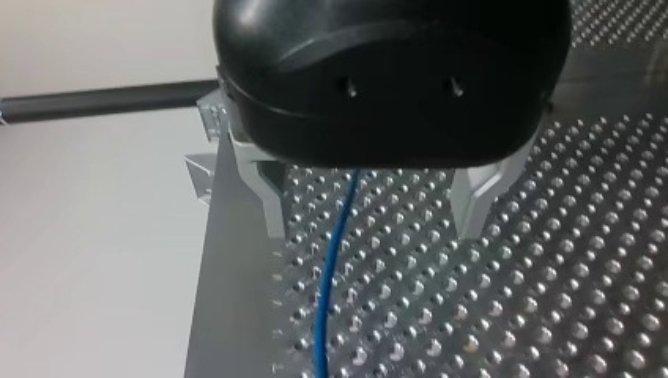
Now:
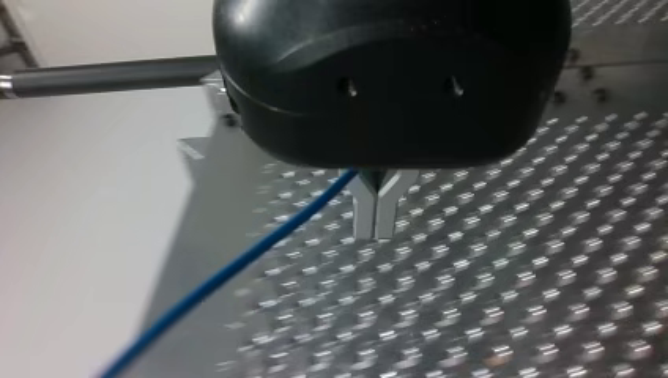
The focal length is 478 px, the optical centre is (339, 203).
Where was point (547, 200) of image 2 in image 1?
[529, 209]
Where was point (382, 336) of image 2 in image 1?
[412, 331]
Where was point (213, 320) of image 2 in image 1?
[258, 328]
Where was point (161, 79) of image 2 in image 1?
[153, 104]
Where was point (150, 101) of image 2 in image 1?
[150, 127]
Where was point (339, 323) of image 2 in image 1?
[371, 324]
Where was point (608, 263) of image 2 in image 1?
[581, 263]
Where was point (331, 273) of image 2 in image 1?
[356, 282]
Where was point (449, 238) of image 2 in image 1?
[452, 246]
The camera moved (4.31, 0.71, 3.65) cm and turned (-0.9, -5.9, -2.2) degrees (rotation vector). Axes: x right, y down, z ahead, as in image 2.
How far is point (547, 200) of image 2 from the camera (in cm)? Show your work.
Same point in image 1: (529, 209)
Lens distortion: small
Corrected for the turn = (529, 209) rotated by (0.9, 5.9, 2.2) degrees = (588, 210)
Disparity in x = 588 - 547 = 41 px
Pixels from centre = 588 - 339 = 249 px
Depth = (focal length × move right - pixels from centre × move ahead) / disparity = (478 × 4.31 - 249 × 3.65) / 41 = (2060.18 - 908.85) / 41 = 1151.33 / 41 = 28.1 cm
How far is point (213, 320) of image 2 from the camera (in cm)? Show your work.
Same point in image 1: (258, 328)
Lens distortion: small
Corrected for the turn = (258, 328) rotated by (0.9, 5.9, 2.2) degrees = (304, 316)
Disparity in x = 304 - 213 = 91 px
Pixels from centre = 304 - 339 = -35 px
Depth = (focal length × move right - pixels from centre × move ahead) / disparity = (478 × 4.31 - (-35) × 3.65) / 91 = (2060.18 - (-127.75)) / 91 = 2187.93 / 91 = 24.0 cm
